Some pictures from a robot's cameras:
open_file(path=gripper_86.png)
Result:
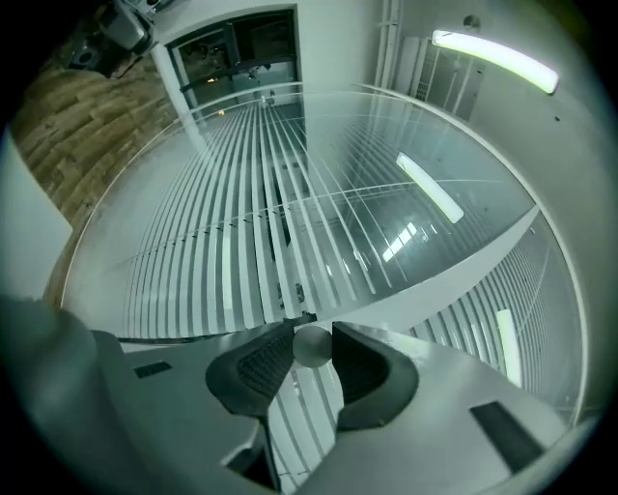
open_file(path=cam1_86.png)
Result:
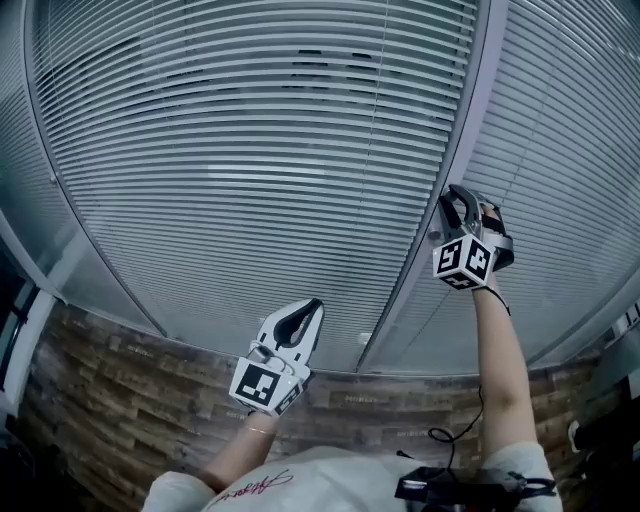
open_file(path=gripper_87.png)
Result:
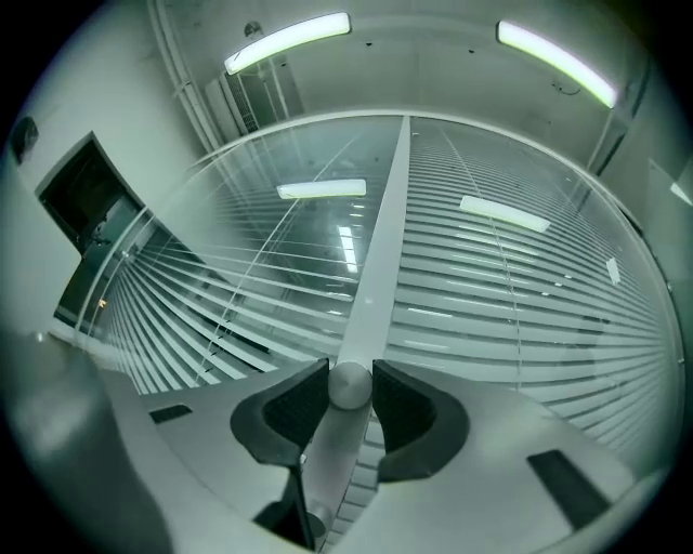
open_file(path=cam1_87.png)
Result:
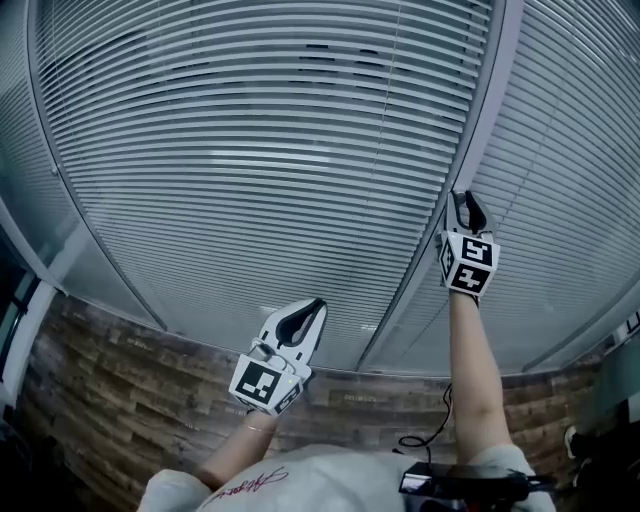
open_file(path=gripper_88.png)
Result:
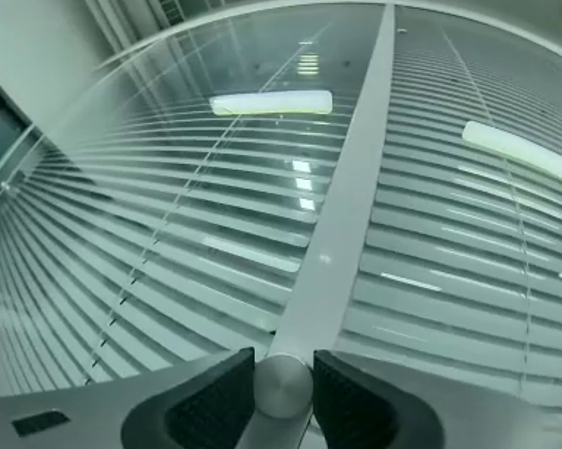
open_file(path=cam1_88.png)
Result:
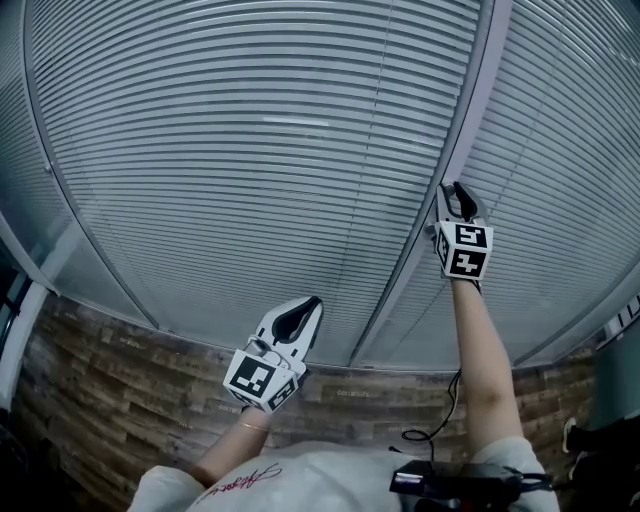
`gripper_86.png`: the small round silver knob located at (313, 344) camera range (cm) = 10.3
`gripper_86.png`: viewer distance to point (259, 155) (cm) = 29.3
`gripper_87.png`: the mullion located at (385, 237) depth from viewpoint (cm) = 16.4
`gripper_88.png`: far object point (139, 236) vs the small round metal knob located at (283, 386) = point (139, 236)
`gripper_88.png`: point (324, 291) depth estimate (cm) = 11.9
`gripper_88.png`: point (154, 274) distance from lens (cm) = 18.1
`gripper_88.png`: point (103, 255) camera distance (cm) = 20.5
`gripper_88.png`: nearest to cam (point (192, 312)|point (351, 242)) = point (351, 242)
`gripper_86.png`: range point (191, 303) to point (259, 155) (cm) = 32.1
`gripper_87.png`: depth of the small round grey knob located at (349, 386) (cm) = 10.3
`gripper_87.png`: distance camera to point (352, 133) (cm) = 52.7
